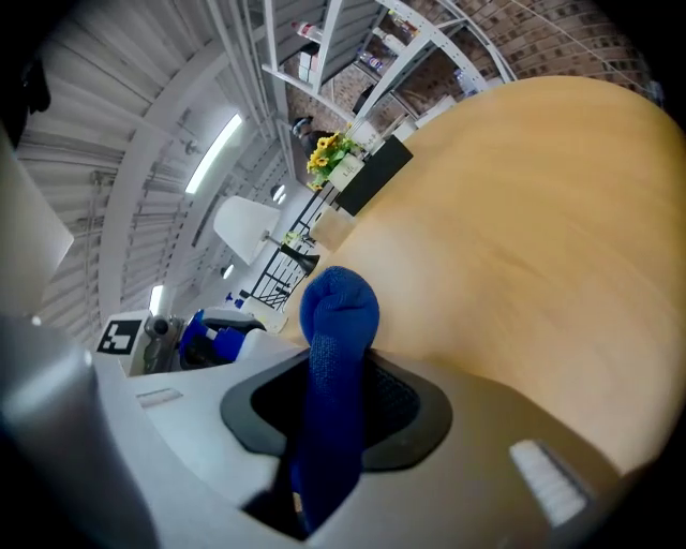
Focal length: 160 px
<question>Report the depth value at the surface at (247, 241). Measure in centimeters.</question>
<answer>44.0</answer>
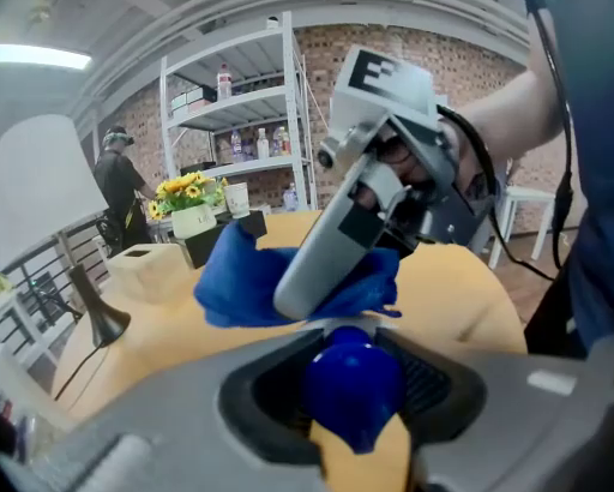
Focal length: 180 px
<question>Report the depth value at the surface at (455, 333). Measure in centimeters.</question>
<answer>16.0</answer>
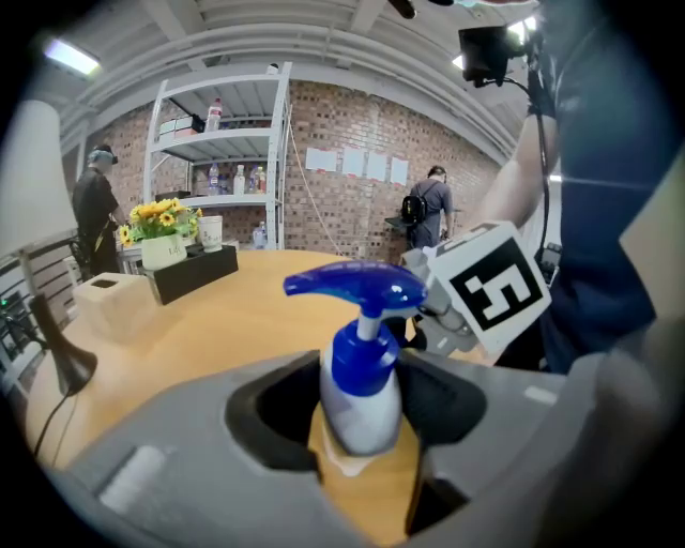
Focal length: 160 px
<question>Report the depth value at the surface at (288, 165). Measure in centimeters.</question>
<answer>130.5</answer>
